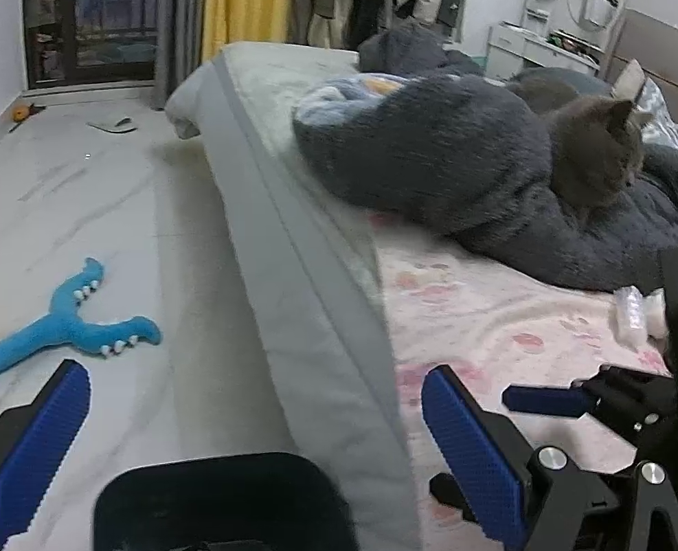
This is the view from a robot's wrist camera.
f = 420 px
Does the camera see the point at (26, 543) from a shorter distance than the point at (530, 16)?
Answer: Yes.
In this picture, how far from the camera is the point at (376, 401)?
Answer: That's 33.2 cm.
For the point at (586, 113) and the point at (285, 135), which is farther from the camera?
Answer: The point at (285, 135) is farther.
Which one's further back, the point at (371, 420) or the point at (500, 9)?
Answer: My answer is the point at (500, 9).
